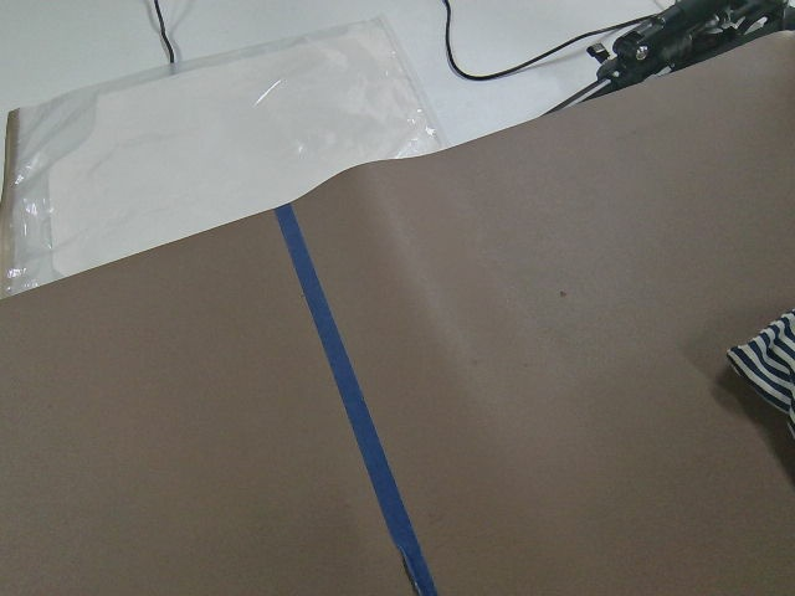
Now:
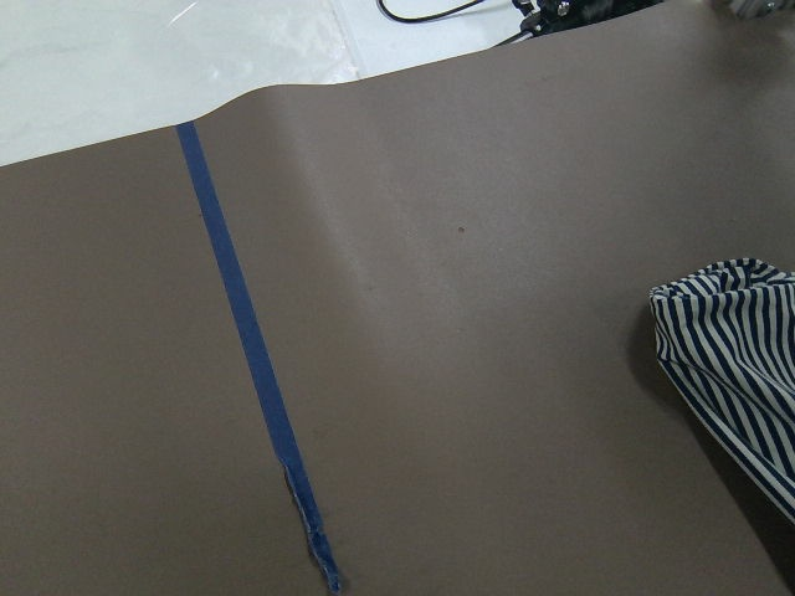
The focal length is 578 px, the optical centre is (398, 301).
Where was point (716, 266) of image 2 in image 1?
out of view
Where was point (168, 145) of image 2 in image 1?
[268, 229]
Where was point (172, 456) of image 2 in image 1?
[290, 542]
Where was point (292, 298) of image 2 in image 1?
[397, 375]
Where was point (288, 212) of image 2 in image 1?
[387, 287]
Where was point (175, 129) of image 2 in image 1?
[274, 212]
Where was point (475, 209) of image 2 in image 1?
[575, 271]
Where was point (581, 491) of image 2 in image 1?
[721, 575]
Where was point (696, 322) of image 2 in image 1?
out of view
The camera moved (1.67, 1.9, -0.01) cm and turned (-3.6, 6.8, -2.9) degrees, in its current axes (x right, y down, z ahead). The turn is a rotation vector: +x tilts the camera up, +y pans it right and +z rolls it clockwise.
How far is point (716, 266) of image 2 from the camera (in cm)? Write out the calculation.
Match in image 1: out of view, so can't triangulate
Depth by eye ≈ 30.5 cm
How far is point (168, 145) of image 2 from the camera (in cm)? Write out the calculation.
Match in image 1: (268, 229)
Lens distortion: small
With the camera's turn undone = (268, 229) rotated by (3.6, -6.8, 2.9) degrees = (197, 180)
Disparity in y = 180 − 145 = 35 px
Pixels from centre = 180 − 301 = -121 px
Depth = (focal length × move down − pixels from centre × move ahead) ÷ disparity = (578 × 1.9 − (-121) × (-0.01)) ÷ 35 = (1098.2 − 1.21) ÷ 35 = 1096.99 ÷ 35 = 31.3 cm
